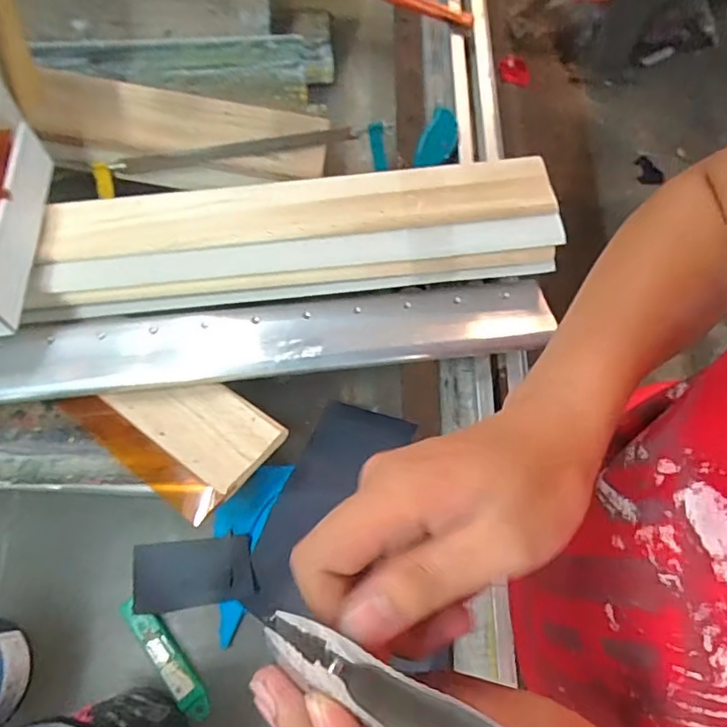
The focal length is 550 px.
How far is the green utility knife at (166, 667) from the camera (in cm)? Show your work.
Edge pixels: (131, 599), (205, 719)
Real span across the line of sight: about 13.1 cm
Span in the image = sqrt((205 - 131)^2 + (719 - 599)^2) = 141 px
Distance = focal length * real span / span in the image = 550 * 13.1 / 141 = 51.1 cm
